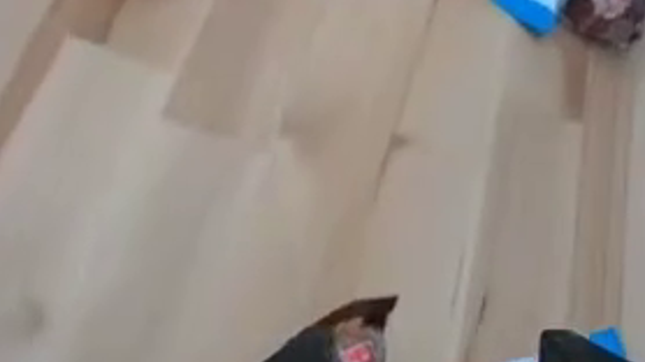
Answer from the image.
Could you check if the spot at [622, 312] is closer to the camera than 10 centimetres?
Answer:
no
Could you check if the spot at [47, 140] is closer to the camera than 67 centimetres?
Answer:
yes
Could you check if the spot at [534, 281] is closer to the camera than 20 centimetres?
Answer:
no
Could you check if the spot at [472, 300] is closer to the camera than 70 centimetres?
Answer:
yes
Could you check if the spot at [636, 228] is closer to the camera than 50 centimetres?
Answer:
yes
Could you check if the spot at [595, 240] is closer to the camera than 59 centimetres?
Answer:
yes
